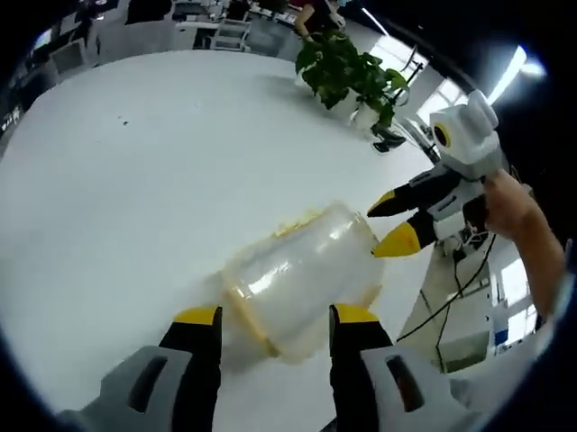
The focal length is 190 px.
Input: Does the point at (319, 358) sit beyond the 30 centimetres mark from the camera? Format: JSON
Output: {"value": false}
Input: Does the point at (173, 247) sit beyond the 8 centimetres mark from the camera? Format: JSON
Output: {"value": true}
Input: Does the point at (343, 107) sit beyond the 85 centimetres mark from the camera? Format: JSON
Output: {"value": false}
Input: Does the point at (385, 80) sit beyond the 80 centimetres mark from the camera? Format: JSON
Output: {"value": false}
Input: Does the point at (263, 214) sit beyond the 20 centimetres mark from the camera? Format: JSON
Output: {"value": true}
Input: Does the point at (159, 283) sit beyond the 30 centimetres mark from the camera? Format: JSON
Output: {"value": false}
